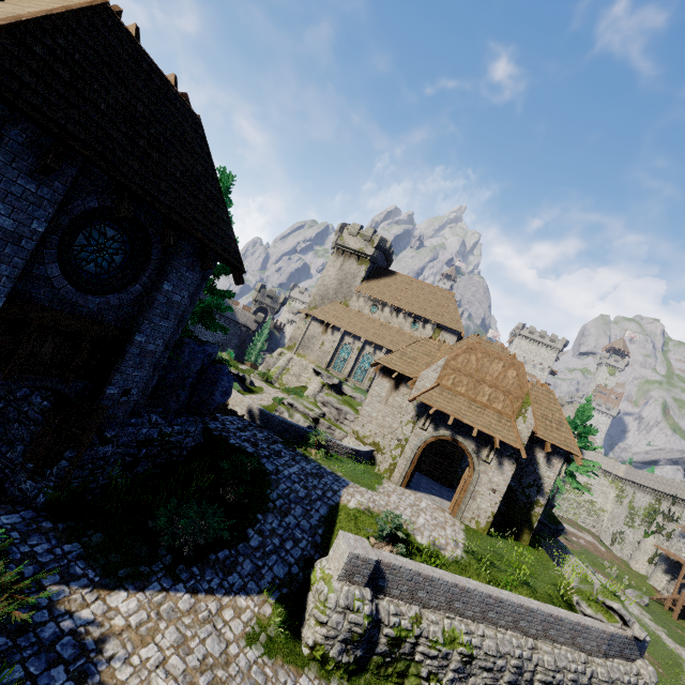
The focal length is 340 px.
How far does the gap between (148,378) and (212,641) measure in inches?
260

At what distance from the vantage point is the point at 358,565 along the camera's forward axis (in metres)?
9.71

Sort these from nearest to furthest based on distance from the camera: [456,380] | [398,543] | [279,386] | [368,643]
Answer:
[368,643] < [398,543] < [456,380] < [279,386]

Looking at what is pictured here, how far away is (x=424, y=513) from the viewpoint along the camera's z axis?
16406 mm

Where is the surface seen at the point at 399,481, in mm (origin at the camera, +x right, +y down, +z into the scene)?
(3161, 7651, 18906)

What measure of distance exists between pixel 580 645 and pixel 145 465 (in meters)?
17.0

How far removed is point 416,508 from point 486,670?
242 inches

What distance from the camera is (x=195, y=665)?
6.91 metres

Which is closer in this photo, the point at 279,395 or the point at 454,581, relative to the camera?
the point at 454,581

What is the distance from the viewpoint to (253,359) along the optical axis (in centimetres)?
6178

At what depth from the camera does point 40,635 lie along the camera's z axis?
5824mm

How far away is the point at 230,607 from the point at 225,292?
10.7 metres

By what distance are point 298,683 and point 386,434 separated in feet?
50.1

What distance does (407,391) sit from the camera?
22.9m

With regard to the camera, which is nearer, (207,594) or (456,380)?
(207,594)

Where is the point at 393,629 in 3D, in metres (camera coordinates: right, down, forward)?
(1.48, 8.34, 9.94)

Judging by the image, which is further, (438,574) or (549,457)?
(549,457)

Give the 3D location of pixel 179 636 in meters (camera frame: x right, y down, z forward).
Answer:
(-3.44, 6.20, 7.22)

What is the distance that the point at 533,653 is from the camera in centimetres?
1182

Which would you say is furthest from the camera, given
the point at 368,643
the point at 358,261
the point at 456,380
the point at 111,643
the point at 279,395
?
the point at 358,261

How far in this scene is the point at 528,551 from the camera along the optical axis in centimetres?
1711

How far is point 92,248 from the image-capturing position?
24.6 ft

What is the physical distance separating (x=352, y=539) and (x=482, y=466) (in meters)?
10.7
